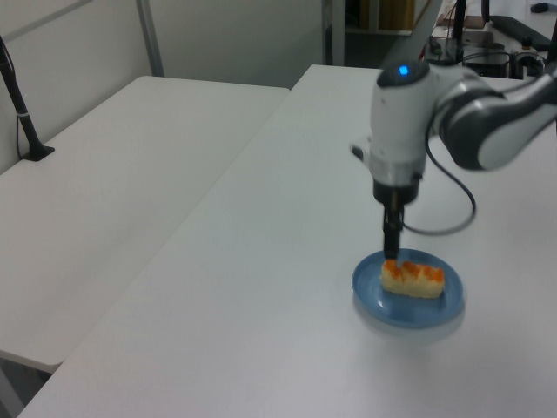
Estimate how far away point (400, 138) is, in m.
0.750
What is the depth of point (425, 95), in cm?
71.3
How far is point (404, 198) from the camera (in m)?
0.841
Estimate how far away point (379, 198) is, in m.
0.858
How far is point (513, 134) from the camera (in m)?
0.678
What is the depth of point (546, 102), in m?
0.673
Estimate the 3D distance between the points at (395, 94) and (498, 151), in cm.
15.1
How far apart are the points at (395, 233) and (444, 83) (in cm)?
24.6
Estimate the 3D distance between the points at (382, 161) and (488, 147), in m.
0.160
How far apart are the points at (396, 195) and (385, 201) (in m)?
0.025
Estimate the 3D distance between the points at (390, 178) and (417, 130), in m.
0.092
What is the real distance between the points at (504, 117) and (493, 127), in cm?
1.8
